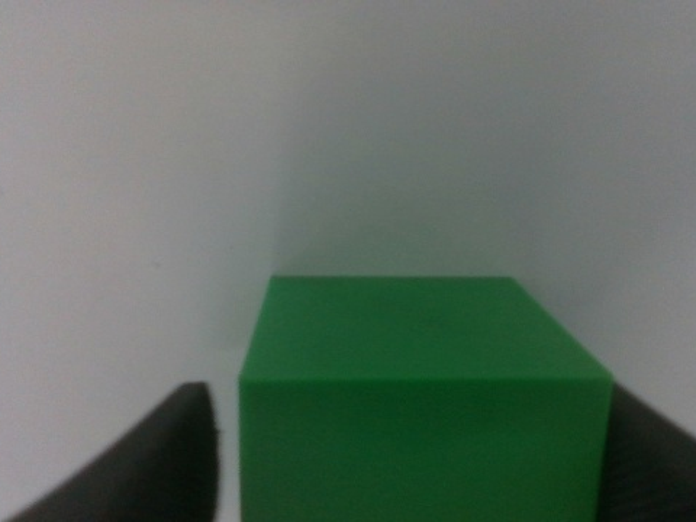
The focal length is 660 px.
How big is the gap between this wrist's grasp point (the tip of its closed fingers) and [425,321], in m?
0.023

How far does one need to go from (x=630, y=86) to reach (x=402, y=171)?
56mm

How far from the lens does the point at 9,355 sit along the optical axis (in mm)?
160

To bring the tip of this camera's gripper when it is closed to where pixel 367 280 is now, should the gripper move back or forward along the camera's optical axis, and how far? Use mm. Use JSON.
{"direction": "forward", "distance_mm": 33}

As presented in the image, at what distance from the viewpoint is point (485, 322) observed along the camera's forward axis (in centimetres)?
12.9

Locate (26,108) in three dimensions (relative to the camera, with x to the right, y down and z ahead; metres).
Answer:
(-0.072, -0.034, 0.150)

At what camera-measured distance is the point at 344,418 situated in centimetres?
10.1

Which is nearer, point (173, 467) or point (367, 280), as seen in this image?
point (173, 467)

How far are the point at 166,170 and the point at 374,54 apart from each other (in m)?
0.055

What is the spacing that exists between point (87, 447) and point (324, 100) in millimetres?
101

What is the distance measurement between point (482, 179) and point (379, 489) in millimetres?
80

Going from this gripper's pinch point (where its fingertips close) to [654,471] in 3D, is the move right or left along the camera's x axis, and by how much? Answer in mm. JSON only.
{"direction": "right", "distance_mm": 31}

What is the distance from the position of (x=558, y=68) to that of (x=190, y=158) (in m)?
0.087

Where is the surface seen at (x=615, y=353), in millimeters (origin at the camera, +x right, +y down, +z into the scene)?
(66, 23, 161)

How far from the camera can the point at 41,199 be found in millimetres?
154

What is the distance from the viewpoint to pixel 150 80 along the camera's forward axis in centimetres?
15.0

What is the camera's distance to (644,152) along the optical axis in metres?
0.153

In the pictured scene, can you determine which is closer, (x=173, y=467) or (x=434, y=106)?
(x=173, y=467)

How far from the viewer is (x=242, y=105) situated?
0.493 ft

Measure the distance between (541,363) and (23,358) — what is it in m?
0.121

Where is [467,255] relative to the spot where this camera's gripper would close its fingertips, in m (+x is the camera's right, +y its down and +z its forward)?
(0.020, -0.032, 0.035)

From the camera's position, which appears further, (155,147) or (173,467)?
(155,147)

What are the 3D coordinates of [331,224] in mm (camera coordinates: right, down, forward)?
(-4, -9, 155)

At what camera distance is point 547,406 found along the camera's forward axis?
0.334 ft

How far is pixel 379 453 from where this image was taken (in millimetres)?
102
